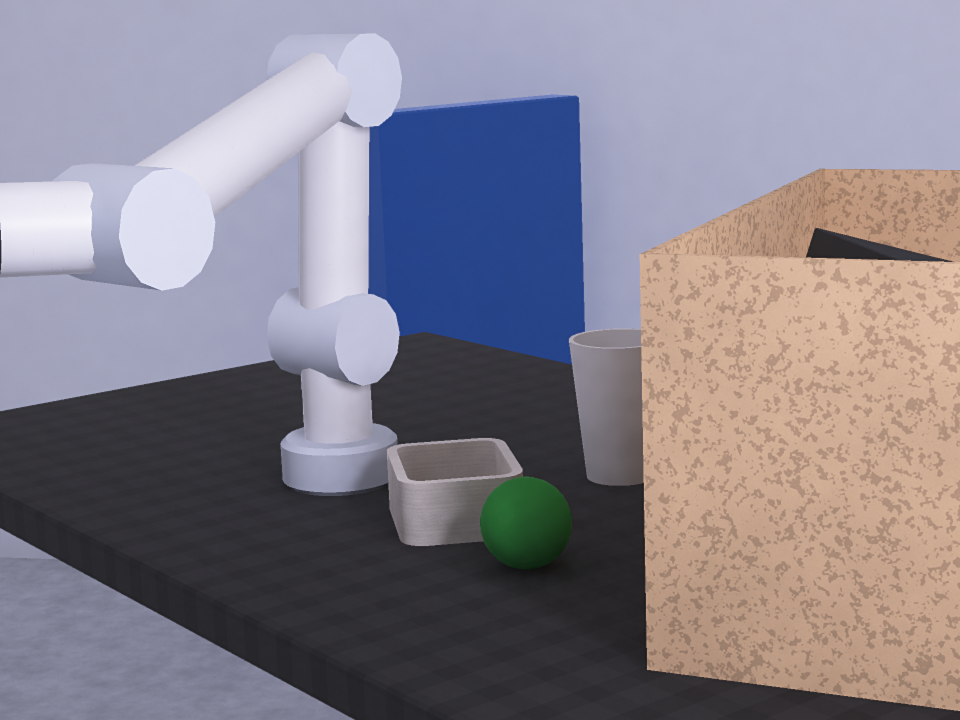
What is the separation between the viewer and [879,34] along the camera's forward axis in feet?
10.906

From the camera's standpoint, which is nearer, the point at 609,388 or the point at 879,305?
the point at 879,305

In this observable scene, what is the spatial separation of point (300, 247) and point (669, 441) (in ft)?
1.441

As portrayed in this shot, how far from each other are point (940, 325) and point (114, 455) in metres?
0.762

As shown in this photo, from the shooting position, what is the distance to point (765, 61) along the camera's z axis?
3.379 meters

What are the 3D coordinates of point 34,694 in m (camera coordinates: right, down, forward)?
(-0.810, 0.608, 3.181)

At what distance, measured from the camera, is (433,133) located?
3097mm

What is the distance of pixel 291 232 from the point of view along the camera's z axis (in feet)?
11.993

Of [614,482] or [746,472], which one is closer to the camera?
[746,472]

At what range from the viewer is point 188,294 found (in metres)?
3.734

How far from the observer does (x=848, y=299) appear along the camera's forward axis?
32.71 inches

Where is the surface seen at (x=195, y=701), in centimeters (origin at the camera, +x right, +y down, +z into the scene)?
(-50.8, 61.0, 312.2)

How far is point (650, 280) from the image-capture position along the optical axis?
2.854ft

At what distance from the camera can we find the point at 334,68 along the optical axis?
1.189 m

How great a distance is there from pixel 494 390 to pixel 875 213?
1.503 ft

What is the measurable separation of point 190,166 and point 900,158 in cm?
258.5

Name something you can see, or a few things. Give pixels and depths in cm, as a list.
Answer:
- tray [445,499]: 112.6 cm

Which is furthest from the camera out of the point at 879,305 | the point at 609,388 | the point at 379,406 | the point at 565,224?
the point at 565,224
